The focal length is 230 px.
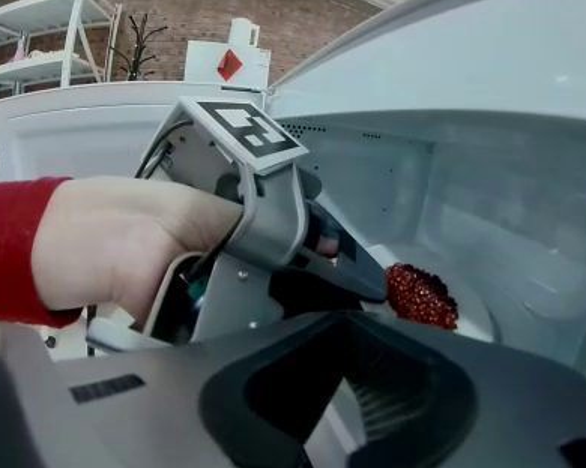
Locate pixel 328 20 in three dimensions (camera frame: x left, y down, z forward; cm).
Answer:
(-22.2, -186.3, 144.7)

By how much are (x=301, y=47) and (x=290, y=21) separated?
0.805 ft

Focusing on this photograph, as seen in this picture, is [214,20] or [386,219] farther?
[214,20]

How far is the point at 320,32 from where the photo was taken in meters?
1.49

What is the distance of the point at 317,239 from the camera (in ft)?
0.44

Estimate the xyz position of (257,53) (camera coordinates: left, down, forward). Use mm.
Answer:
(254, -1035, 1088)

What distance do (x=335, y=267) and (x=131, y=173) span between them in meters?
0.20

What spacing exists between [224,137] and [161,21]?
7.180 ft

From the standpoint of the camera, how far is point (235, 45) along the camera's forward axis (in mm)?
1045

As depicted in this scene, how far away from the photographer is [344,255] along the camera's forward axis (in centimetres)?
13.9

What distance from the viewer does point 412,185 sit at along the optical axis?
12.44 inches

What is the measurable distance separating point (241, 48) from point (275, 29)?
72.8 centimetres

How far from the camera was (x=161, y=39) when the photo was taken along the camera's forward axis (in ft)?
4.29

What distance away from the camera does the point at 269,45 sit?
1492 millimetres

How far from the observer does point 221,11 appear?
4.236 feet
